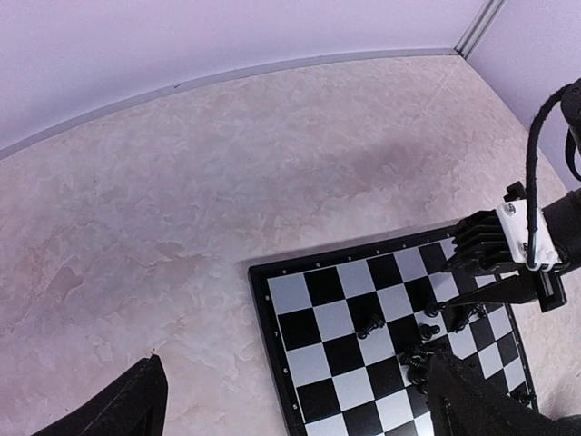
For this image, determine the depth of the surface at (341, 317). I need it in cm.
27.0

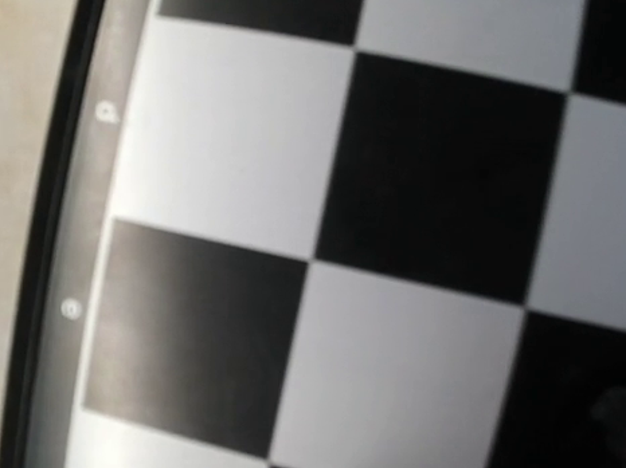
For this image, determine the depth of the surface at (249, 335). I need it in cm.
10.1

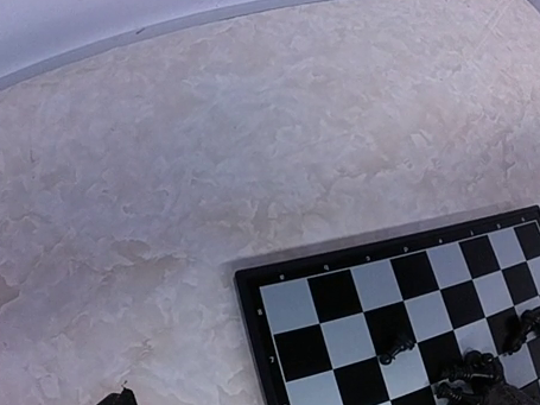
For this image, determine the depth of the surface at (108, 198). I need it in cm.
30.3

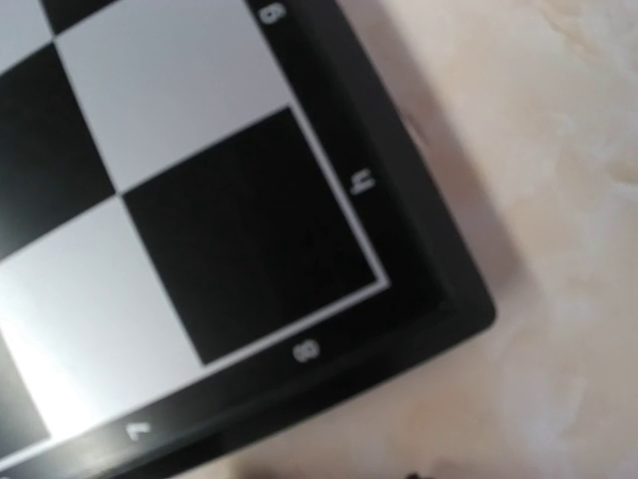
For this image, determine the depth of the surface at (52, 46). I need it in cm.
8.1

